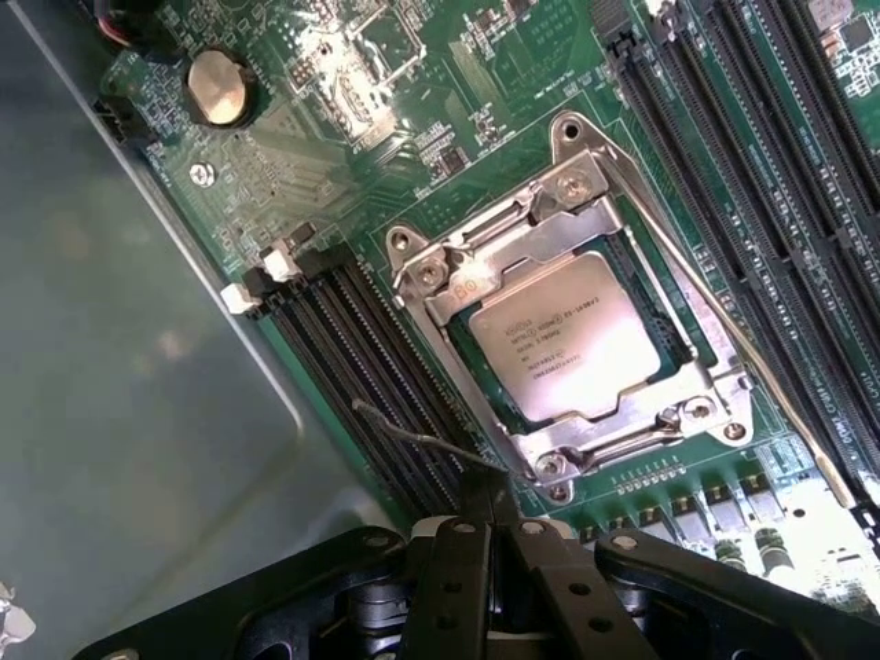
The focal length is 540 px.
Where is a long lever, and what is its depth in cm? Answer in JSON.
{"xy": [717, 315], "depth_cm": 14.0}
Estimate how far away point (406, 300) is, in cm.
16.2
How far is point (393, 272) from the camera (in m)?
0.161
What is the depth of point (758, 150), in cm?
12.5
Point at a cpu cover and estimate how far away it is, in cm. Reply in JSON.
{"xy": [454, 275], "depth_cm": 15.1}
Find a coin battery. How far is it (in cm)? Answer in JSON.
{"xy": [220, 85], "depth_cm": 15.6}
